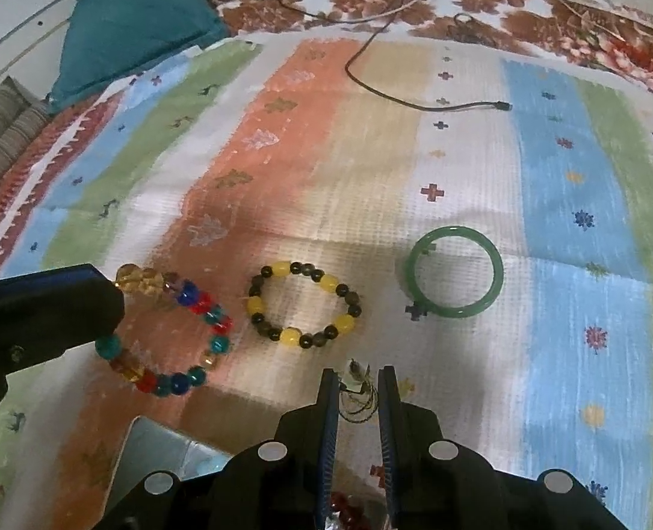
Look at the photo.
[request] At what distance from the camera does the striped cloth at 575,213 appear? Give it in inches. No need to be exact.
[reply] 11 inches
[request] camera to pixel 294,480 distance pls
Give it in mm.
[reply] 70 millimeters
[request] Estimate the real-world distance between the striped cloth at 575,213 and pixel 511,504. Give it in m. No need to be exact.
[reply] 0.31 meters
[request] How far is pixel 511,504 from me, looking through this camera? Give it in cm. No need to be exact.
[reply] 6 centimeters
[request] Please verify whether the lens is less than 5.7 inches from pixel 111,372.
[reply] no
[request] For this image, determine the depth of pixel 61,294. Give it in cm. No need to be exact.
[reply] 8 centimeters
